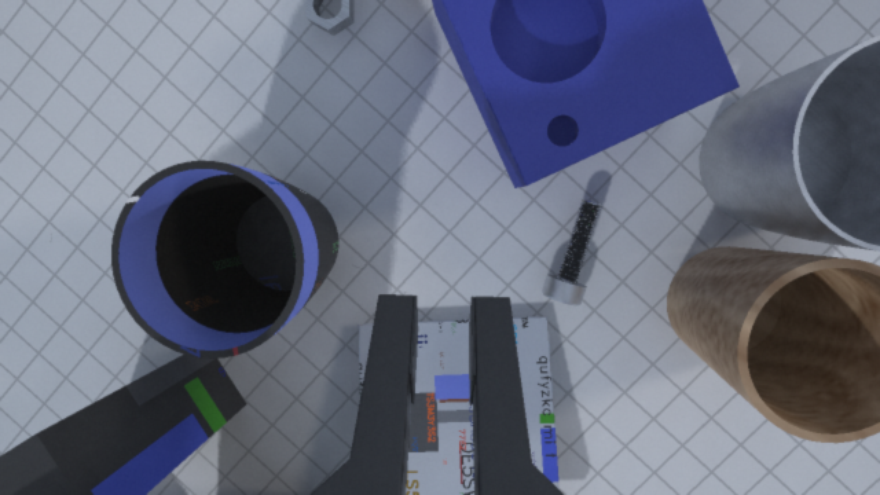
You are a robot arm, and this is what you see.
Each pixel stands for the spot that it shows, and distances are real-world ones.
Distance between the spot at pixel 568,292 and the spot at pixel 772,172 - 3.0 inches
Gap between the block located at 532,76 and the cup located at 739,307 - 1.9 inches
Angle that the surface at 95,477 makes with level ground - 90°
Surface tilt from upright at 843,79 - 3°
